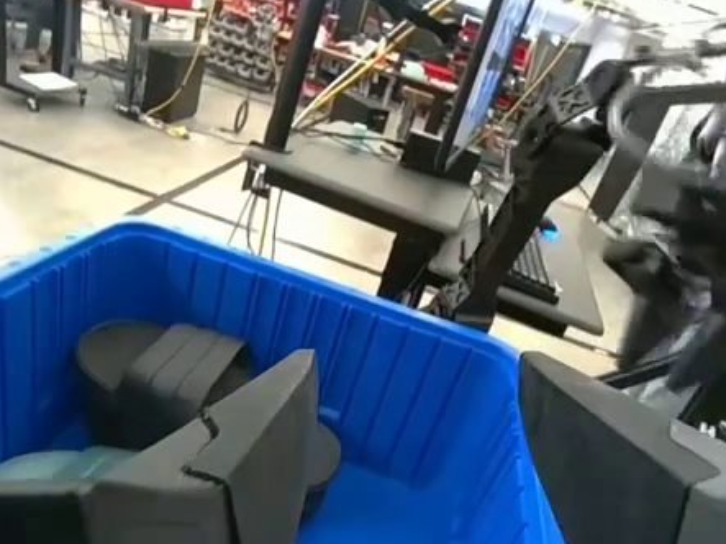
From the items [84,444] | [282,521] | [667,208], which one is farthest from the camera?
[84,444]

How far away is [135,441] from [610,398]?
47.8 centimetres

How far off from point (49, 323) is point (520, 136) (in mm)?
504

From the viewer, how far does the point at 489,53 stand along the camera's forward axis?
1.021 meters

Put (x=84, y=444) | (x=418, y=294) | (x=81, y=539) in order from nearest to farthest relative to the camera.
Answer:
(x=81, y=539) < (x=84, y=444) < (x=418, y=294)

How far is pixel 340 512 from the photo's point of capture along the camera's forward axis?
1.791ft

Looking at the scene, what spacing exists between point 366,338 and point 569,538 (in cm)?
45.9

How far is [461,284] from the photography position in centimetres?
68.9

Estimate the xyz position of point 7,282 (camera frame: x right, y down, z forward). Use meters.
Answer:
(-0.262, 0.008, 0.392)

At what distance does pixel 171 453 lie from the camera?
0.207ft

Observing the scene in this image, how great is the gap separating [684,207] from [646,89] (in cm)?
17.5

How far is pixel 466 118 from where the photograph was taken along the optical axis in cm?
111.8

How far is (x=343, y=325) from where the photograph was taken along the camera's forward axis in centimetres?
53.9

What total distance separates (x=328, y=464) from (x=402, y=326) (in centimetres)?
15.3

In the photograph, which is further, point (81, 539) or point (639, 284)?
point (639, 284)

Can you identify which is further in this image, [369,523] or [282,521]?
[369,523]

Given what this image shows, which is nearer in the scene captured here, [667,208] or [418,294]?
[667,208]

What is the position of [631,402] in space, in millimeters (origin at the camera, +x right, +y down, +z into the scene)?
(42, 21, 82)

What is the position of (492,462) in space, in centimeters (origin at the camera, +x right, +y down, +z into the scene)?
(11.1, 16.4, 45.0)

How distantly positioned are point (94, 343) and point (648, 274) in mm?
482

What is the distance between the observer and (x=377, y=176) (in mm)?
1154

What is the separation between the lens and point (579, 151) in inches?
21.78

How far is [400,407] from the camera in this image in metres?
0.564
